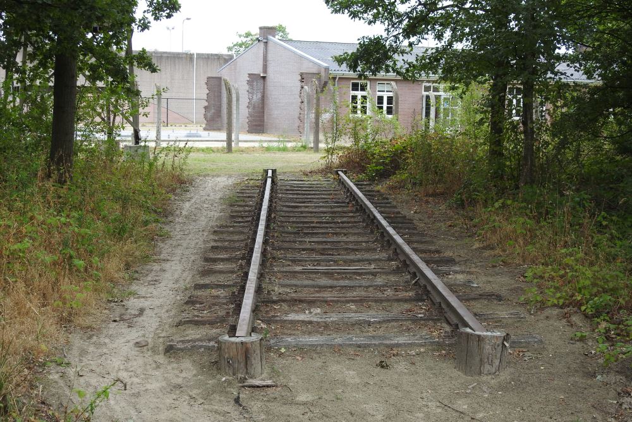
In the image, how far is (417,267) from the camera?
6473 millimetres

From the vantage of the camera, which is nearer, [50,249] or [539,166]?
[50,249]

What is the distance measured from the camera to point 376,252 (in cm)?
786

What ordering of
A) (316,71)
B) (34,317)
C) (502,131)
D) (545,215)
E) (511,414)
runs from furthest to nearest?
1. (316,71)
2. (502,131)
3. (545,215)
4. (34,317)
5. (511,414)

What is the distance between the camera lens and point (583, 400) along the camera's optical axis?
400 centimetres

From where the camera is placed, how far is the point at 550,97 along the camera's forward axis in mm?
8758

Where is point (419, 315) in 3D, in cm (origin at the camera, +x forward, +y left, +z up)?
(538, -86, -87)

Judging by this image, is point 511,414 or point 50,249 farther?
point 50,249

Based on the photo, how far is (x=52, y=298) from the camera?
5551 millimetres

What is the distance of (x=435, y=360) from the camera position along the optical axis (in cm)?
459

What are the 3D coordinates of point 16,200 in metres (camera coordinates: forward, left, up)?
(7.92, 3.69, 0.13)

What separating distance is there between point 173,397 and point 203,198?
325 inches

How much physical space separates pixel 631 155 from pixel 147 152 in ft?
32.1

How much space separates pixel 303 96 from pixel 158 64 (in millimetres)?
20494

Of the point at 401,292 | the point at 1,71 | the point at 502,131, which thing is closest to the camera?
the point at 401,292

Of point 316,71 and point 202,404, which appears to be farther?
point 316,71

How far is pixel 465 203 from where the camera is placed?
10594 millimetres

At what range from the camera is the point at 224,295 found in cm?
588

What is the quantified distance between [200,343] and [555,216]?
218 inches

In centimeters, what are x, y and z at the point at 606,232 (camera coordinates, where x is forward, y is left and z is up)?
(764, -345, -26)

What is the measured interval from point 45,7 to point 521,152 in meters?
7.13

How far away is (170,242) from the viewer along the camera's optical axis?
871cm

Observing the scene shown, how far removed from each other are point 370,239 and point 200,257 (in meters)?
2.24
